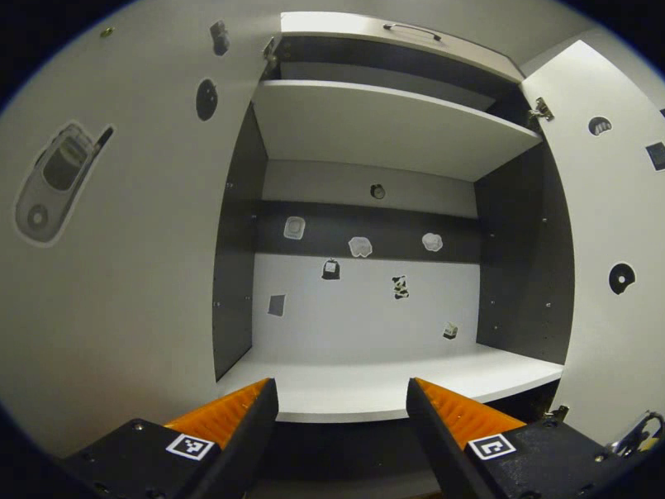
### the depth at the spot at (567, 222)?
280 mm.

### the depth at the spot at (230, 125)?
221 mm.

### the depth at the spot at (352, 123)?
400 mm.

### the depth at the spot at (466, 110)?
319 mm.

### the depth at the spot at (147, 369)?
106 mm.

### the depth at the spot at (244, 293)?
433 mm.

